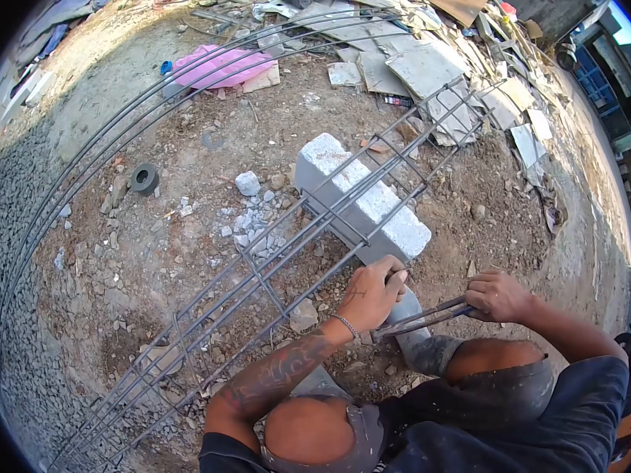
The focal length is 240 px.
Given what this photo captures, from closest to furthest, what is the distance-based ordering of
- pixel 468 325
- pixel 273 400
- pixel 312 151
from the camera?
pixel 273 400, pixel 312 151, pixel 468 325

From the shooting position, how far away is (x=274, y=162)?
62.4cm

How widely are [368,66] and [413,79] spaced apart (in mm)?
157

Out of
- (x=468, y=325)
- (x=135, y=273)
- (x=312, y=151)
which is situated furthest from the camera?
(x=468, y=325)

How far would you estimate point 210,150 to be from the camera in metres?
0.61

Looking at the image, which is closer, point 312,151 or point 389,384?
point 312,151

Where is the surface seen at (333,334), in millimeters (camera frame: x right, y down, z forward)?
(20, 116, 272)

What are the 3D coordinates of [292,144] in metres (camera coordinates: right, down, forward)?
(-0.065, -0.254, 0.632)

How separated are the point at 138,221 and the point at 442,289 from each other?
2.854 feet

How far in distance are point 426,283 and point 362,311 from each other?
39.3 cm

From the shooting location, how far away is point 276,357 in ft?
0.90

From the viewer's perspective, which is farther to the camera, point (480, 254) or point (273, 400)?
point (480, 254)

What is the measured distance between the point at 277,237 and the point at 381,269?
1.062 feet

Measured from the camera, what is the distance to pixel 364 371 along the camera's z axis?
0.53 m

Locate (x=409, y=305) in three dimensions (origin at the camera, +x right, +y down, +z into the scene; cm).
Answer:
(22.5, 16.5, 53.2)

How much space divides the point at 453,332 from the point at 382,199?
1.581ft

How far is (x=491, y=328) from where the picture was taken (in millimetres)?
592

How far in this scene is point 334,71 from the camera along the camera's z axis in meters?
0.68

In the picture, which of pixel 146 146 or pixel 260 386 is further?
pixel 146 146

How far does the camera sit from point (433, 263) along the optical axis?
1.995 ft

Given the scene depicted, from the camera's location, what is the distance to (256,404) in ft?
0.79

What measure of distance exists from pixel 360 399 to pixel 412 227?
460 mm

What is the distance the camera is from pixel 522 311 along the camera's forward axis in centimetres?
24.5
